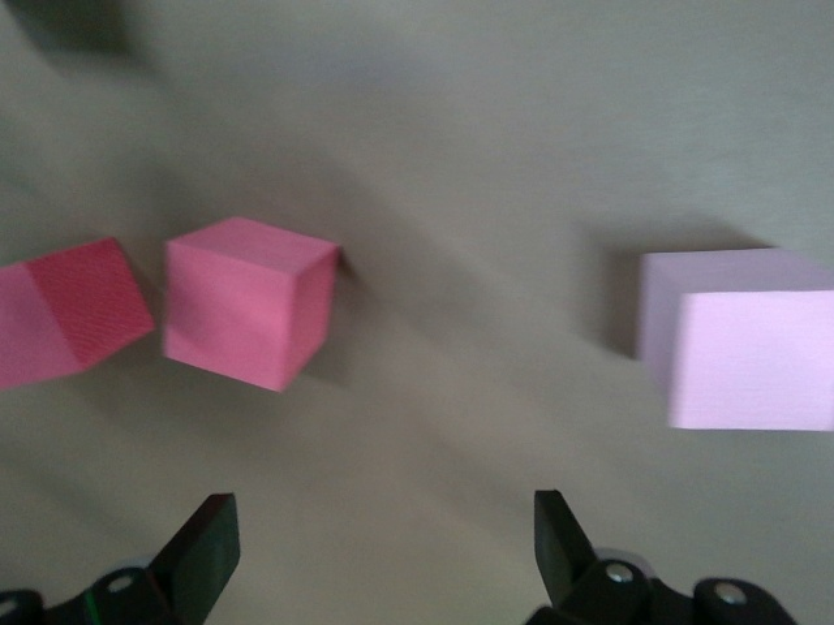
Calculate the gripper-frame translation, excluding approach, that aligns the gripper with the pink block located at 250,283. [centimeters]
6.1 cm left, then 6.7 cm up
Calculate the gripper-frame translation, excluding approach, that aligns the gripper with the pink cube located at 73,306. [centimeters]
16.0 cm left, then 5.4 cm up
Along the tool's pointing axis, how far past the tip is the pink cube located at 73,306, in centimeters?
approximately 9.2 cm
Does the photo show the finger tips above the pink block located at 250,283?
no
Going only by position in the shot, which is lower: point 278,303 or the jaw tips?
the jaw tips
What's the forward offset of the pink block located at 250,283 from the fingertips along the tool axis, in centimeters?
approximately 6.2 cm
